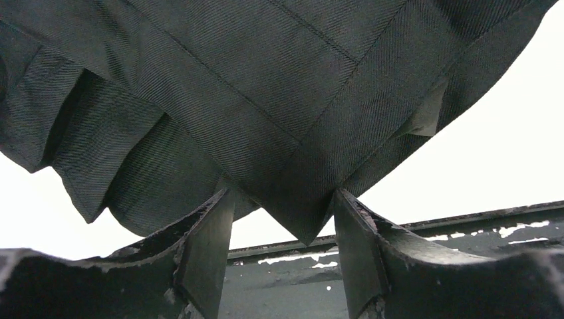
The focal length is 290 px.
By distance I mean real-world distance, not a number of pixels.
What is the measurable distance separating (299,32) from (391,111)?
0.053 metres

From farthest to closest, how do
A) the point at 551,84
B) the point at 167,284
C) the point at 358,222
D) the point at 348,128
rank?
the point at 551,84
the point at 348,128
the point at 358,222
the point at 167,284

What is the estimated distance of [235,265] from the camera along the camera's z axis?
7.69 inches

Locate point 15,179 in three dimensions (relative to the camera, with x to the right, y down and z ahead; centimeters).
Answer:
(-21.3, 1.5, 22.4)

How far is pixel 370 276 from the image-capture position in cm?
8.5

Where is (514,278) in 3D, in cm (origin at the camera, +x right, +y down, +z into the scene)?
(2.9, 1.5, 3.6)

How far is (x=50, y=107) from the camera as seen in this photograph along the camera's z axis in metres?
0.192

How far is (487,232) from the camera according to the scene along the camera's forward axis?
0.532 feet

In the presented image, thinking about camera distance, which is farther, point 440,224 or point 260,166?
point 440,224

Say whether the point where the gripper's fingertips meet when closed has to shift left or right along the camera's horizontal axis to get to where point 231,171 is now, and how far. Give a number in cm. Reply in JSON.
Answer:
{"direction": "left", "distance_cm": 2.6}

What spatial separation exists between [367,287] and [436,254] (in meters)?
0.030

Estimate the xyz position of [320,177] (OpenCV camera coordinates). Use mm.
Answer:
(16, 8, 134)

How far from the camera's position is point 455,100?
142 mm

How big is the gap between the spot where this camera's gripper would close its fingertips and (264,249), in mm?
59

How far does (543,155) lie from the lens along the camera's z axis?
15.3cm

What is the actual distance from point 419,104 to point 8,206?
0.305 metres

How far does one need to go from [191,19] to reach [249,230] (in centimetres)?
12.9

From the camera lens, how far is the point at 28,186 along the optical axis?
22.3 cm

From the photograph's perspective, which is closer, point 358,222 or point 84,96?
point 358,222

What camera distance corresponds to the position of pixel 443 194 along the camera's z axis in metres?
0.165

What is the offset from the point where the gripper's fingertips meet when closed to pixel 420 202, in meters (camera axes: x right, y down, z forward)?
(0.081, 0.006, 0.019)

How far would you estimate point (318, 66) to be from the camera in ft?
0.413

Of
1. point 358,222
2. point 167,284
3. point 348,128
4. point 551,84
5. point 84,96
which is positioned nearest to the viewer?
point 167,284

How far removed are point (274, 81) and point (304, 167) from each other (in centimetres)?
4.2

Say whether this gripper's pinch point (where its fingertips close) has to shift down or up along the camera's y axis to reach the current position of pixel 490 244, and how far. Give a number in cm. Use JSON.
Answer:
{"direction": "down", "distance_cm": 2.9}

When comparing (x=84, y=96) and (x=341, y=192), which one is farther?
(x=84, y=96)

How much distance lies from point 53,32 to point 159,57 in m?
0.064
